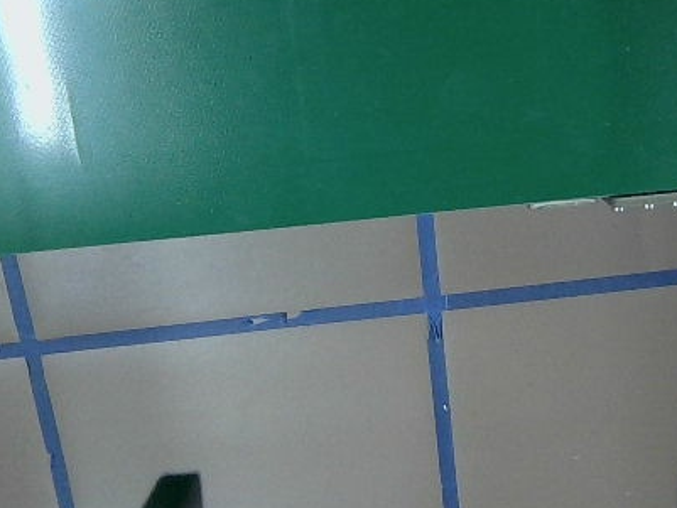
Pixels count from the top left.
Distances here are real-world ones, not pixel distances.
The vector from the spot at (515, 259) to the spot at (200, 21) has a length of 22.4cm.
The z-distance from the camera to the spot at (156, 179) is 38.2cm.
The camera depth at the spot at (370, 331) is 47.7cm.
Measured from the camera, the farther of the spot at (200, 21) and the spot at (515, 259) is the spot at (515, 259).
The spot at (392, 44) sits 35.8cm from the camera.
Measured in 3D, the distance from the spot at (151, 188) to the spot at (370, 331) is 16.5cm.
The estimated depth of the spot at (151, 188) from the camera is 38.3cm.
